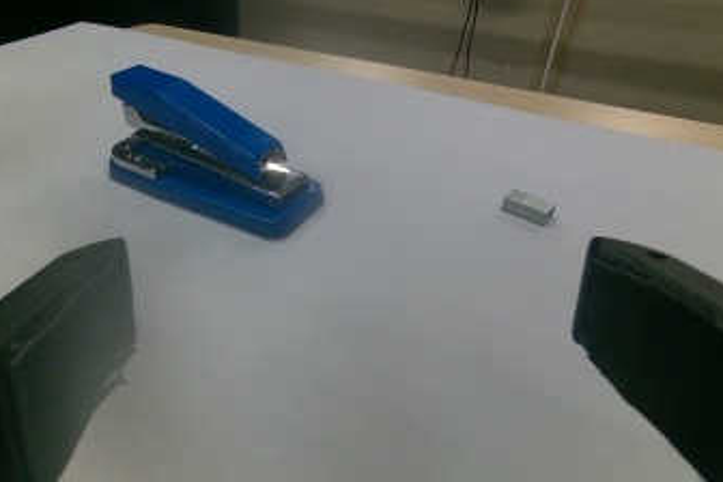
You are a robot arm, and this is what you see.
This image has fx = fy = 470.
Q1. Suppose the picture is mirrored left-to-right. Is the small staple block seen at 532,207 then to the left or right of the blue stapler seen at 196,158?
A1. left

Q2. If the box drawn around the blue stapler seen at 196,158 is expanded until it covers the small staple block seen at 532,207 too, which vertical edge of the box stays where it was, the right or left one?
A2. left

